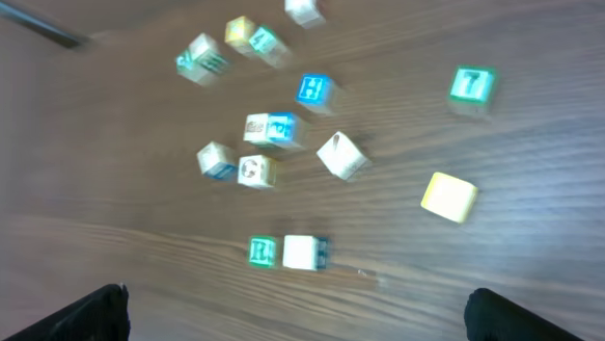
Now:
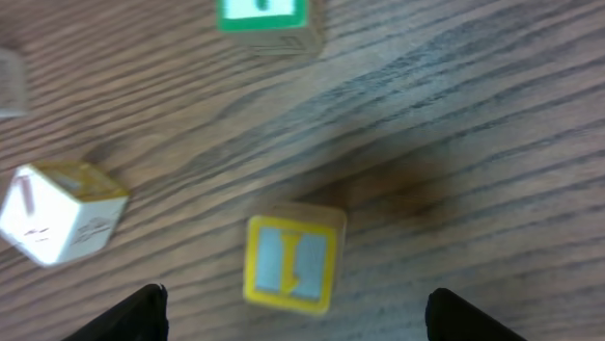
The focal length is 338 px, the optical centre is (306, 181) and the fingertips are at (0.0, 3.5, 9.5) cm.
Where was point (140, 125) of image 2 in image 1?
[384, 130]
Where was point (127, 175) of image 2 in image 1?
[370, 150]
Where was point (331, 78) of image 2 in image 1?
[489, 130]
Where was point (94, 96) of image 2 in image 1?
[367, 113]
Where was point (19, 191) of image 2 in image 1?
[332, 140]
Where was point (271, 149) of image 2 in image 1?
[447, 155]
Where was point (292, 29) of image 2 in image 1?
[478, 105]
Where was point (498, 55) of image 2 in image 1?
[577, 137]
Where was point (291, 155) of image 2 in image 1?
[456, 159]
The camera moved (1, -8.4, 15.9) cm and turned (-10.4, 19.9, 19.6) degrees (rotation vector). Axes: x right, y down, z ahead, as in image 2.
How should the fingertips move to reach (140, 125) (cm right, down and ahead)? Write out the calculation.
Match in image 1: (384, 130)
Lens distortion: small
Without the rotation = (384, 130) rotated by (10.4, -19.9, -19.6) degrees = (235, 62)
Disparity in x = 235 - 140 = 95 px
Pixels from centre = 235 - 306 = -71 px
Depth = (focal length × move right - pixels from centre × move ahead) / disparity = (338 × 1 - (-71) × 15.9) / 95 = (338 - (-1128.9)) / 95 = 1466.9 / 95 = 15.4 cm
Right of the camera = (x - centre x) × depth / focal length = (140 - 306) × 15.4 / 338 = -7.6 cm
Down from the camera = (y - centre y) × depth / focal length = (125 - 181) × 15.4 / 338 = -2.6 cm
From the fingertips = (right, down, depth) - fingertips = (-7.6, -2.6, 15.4) - (0.0, 3.5, 9.5) = (-7.6, -6.1, 5.9) cm
Between the fingers? no
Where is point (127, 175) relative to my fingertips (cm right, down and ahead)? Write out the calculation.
Match in image 1: (370, 150)
Lens distortion: small
Without the rotation = (370, 150) rotated by (10.4, -19.9, -19.6) degrees = (228, 87)
Disparity in x = 228 - 127 = 101 px
Pixels from centre = 228 - 306 = -78 px
Depth = (focal length × move right - pixels from centre × move ahead) / disparity = (338 × 1 - (-78) × 15.9) / 101 = (338 - (-1240.2)) / 101 = 1578.2 / 101 = 15.6 cm
Right of the camera = (x - centre x) × depth / focal length = (127 - 306) × 15.6 / 338 = -8.3 cm
Down from the camera = (y - centre y) × depth / focal length = (175 - 181) × 15.6 / 338 = -0.3 cm
From the fingertips = (right, down, depth) - fingertips = (-8.3, -0.3, 15.6) - (0.0, 3.5, 9.5) = (-8.3, -3.8, 6.1) cm
Between the fingers? no
